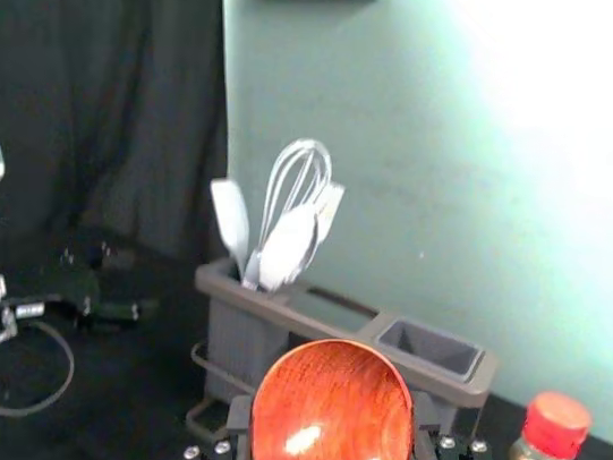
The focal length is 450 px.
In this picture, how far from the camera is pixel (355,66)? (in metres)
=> 0.84m
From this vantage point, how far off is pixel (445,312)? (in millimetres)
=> 845mm
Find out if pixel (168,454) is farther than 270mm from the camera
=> yes
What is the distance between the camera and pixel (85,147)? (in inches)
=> 33in
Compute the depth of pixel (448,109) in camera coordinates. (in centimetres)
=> 77cm
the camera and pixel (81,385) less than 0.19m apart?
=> no
